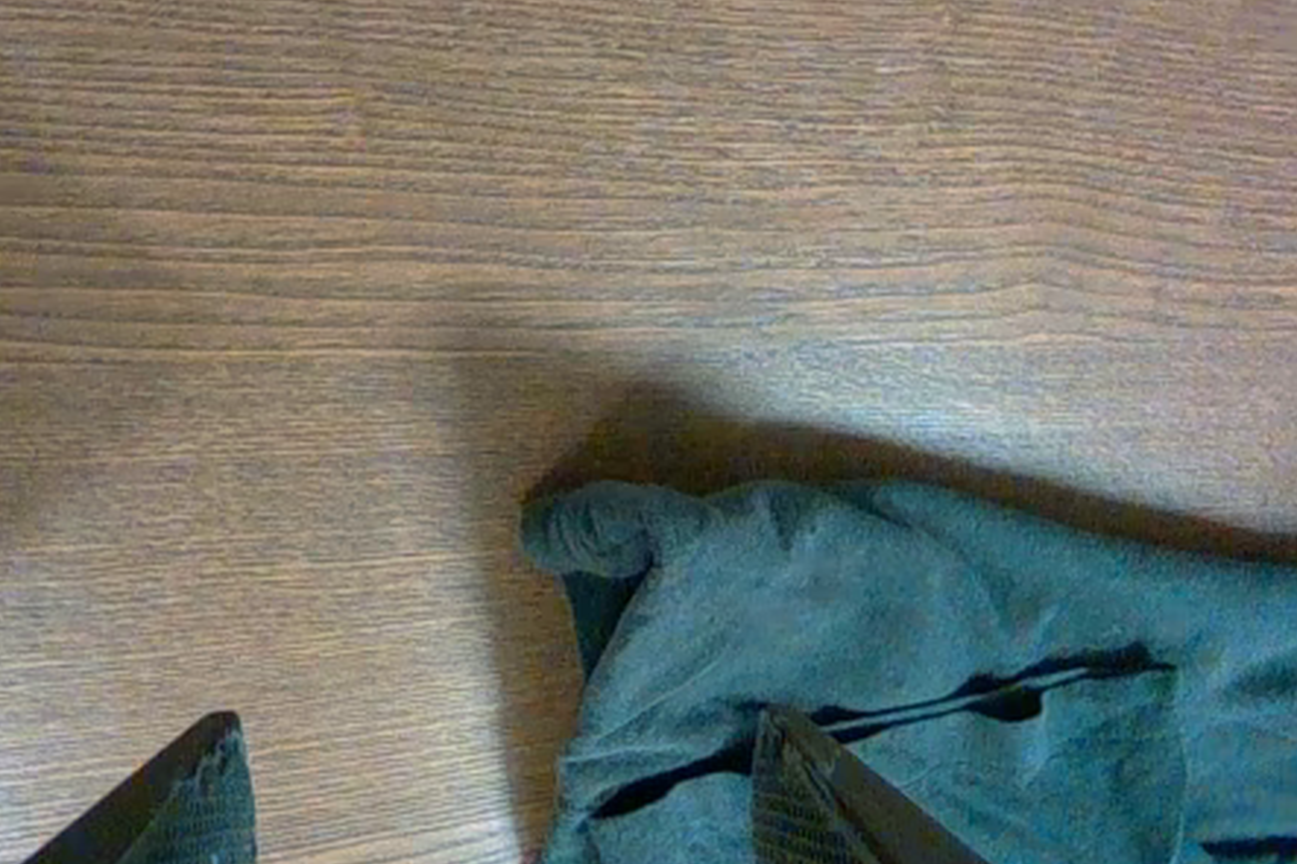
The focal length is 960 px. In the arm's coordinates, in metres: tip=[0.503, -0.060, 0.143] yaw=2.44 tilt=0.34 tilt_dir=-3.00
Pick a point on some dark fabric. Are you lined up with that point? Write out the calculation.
Dark fabric: at (1155, 716)
Going straight down, the gripper lands at: (370, 439)
Gap right in the image ≈ 0.239 m
Gap up in the image ≈ -0.095 m
Image right, in the arm's axes = (cos(yaw), sin(yaw)) = (cos(2.44), sin(2.44)) = (-0.764, 0.645)
Image up, in the arm's axes = (-sin(yaw), cos(yaw)) = (-0.645, -0.764)
Move = gap right · image right + gap up · image up = 0.239 · (-0.764, 0.645) + (-0.095) · (-0.645, -0.764) = (-0.121, 0.227) m
Target = tip + move = (0.503, -0.060) + (-0.121, 0.227) = (0.382, 0.167) m
Distance to move = √((-0.121)² + 0.227²) = 0.257 m
Lined up (within 0.02 m)? 0.257 ≥ 0.02, so no
